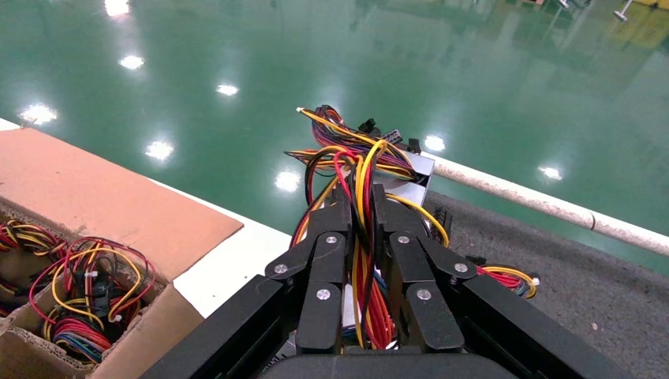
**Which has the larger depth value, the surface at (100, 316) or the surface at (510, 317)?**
surface at (100, 316)

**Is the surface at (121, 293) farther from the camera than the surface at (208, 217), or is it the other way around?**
surface at (208, 217)

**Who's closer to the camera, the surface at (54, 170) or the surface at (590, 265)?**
surface at (54, 170)

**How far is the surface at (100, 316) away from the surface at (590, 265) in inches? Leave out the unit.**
24.2

